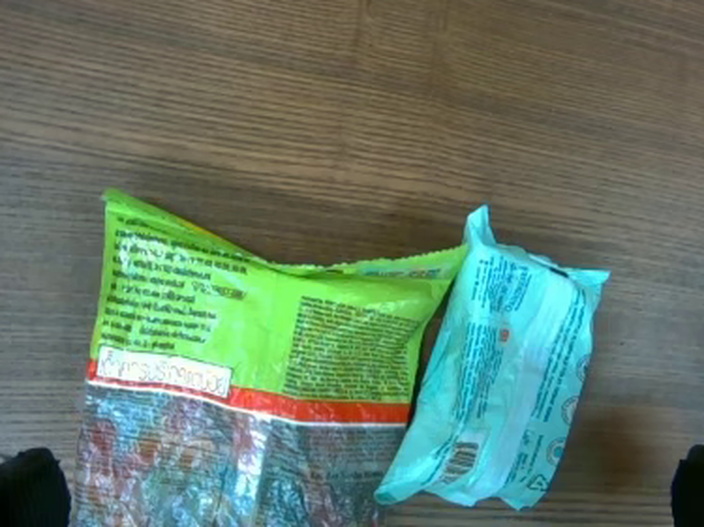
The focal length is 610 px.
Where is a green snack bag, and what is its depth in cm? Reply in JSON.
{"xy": [252, 357], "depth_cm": 22.9}
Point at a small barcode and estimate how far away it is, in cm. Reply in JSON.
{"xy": [460, 462], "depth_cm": 24.6}
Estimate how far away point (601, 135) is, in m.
0.299
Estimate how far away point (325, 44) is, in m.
0.261
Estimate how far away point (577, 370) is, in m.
0.258
